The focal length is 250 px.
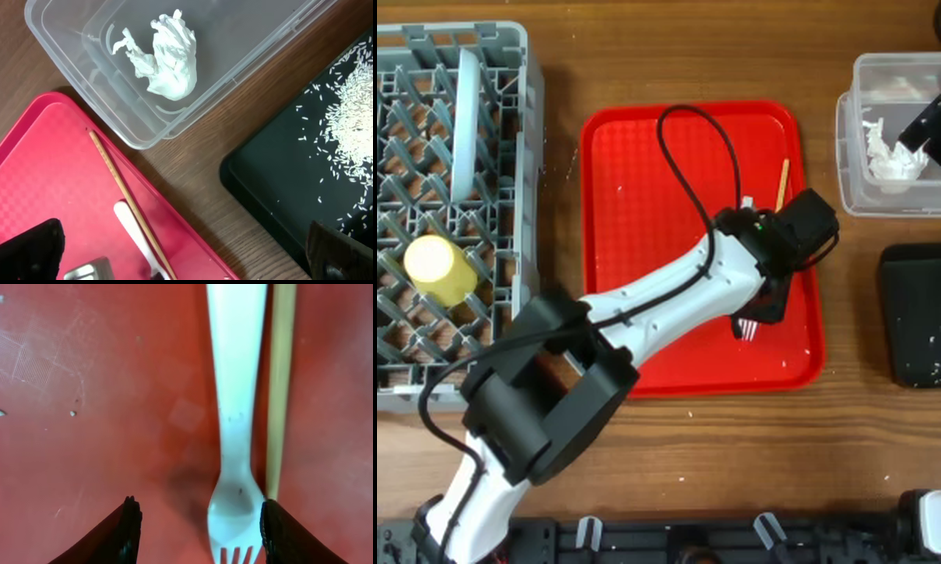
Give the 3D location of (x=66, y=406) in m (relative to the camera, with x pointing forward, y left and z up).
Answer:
(0.108, 0.050, 0.007)

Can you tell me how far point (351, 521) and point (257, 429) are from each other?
6.9 cm

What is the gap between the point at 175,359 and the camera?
0.100 metres

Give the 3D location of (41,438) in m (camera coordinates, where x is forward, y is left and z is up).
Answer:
(0.113, 0.062, -0.006)

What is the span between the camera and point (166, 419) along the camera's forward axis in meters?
0.107

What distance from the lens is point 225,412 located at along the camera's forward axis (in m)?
0.097

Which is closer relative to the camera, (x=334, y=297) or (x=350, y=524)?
(x=334, y=297)

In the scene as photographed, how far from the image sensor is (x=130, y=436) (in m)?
0.110

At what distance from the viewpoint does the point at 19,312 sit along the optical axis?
0.324 ft

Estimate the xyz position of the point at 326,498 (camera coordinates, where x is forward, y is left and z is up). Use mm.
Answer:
(115, -66, -35)

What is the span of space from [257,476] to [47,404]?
9.5 centimetres

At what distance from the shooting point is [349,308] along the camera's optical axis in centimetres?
9.1

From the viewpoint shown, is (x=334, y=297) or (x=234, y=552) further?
(x=234, y=552)

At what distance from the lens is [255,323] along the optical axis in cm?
8.6

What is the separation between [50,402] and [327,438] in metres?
0.119

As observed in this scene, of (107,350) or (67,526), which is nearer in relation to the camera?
(107,350)

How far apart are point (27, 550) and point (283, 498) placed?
0.128 metres

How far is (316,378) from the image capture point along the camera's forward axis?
0.099 meters

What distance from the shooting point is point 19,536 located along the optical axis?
0.127 meters

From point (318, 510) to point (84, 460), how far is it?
0.111m

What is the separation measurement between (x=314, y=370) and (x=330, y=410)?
19 millimetres
